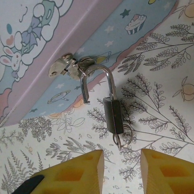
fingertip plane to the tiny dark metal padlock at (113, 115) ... 4.2 centimetres
